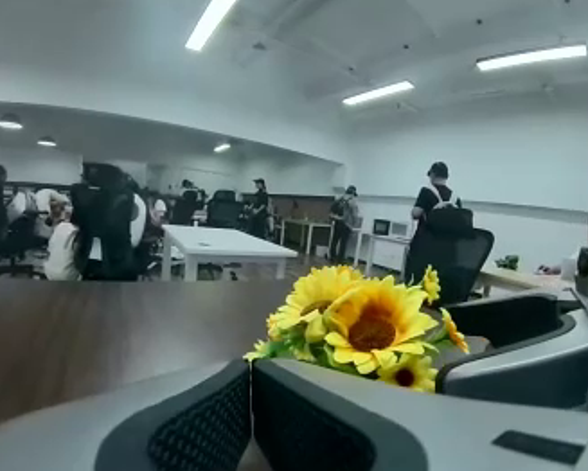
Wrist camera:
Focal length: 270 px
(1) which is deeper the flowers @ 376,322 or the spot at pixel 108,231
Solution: the spot at pixel 108,231
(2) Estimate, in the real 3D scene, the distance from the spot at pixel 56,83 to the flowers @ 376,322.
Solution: 4.40 m
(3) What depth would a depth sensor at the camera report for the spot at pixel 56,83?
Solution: 2.46 m
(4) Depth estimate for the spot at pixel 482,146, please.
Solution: 3.61 m
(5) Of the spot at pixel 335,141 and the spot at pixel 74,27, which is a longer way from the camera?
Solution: the spot at pixel 335,141
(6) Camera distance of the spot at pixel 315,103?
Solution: 5.03 m
